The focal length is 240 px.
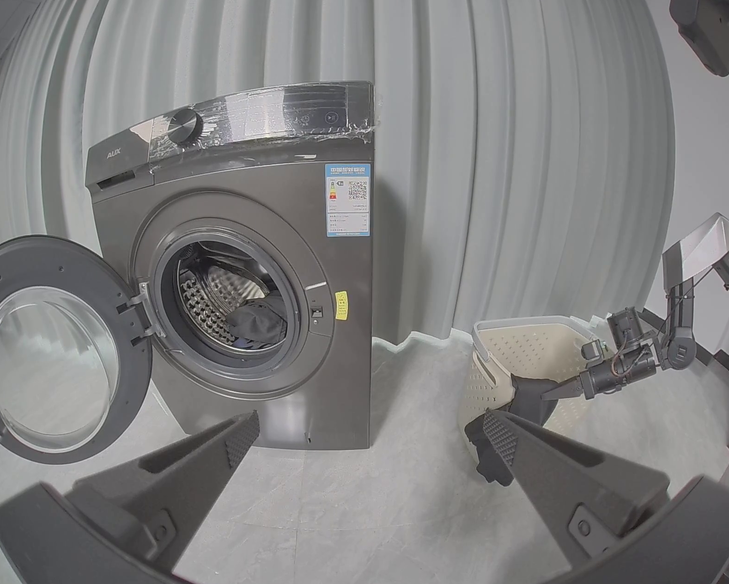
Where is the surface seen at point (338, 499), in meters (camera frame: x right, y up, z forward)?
(-0.067, -0.523, 0.487)

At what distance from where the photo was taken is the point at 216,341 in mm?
535

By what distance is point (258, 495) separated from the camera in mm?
475

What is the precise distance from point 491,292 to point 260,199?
3.582 feet

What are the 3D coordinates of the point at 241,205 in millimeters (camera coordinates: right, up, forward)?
(-197, 140, 348)

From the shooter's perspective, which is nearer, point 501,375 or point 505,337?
point 501,375

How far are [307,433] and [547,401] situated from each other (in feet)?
1.847

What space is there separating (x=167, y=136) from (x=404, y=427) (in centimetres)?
92.1

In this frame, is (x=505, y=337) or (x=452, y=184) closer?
(x=505, y=337)

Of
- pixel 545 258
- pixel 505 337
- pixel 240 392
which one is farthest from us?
pixel 545 258

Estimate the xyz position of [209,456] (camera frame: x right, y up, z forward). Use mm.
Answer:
(-52, -55, 62)

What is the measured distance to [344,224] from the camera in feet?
1.187

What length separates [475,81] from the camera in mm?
669

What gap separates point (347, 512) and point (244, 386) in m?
0.399

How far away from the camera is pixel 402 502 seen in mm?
475

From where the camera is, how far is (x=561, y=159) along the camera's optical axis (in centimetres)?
82.6

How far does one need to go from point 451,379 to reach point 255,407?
0.713m

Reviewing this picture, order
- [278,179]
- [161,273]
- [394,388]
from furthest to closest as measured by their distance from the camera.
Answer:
[394,388], [161,273], [278,179]

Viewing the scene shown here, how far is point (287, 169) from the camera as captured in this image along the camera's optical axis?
32.4 centimetres

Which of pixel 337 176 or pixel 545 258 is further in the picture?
pixel 545 258

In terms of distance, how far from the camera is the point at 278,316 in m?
0.593

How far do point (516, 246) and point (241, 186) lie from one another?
1107 mm

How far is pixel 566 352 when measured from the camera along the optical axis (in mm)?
606
